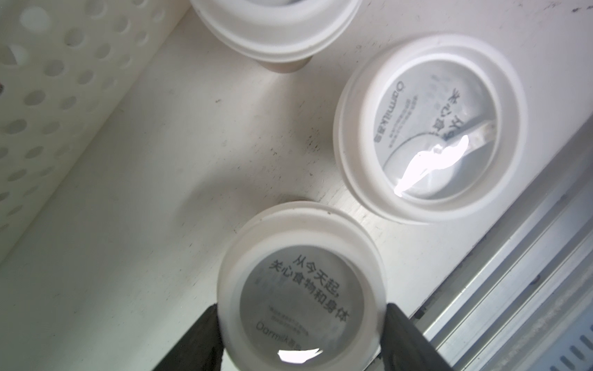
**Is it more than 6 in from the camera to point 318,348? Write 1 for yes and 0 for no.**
0

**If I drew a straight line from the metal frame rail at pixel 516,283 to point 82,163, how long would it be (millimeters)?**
324 mm

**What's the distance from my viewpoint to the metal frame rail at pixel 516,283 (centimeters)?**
17.6 cm

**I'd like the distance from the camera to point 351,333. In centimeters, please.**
9.0 cm

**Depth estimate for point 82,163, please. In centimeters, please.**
16.0 cm

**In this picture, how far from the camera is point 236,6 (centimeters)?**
7.7 cm

